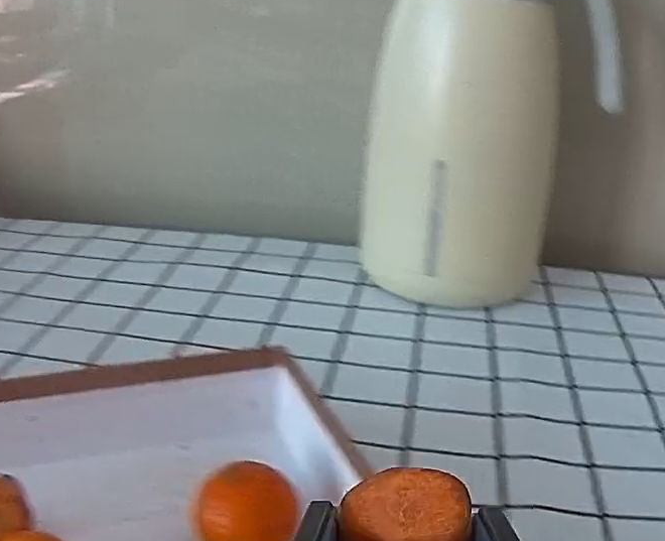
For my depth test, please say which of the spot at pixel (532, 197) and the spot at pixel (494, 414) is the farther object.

spot at pixel (532, 197)

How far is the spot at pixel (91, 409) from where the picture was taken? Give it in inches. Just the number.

13.1

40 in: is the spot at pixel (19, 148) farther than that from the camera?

no

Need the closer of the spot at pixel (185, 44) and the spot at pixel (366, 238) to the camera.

spot at pixel (366, 238)

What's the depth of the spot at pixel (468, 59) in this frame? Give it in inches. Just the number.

18.6

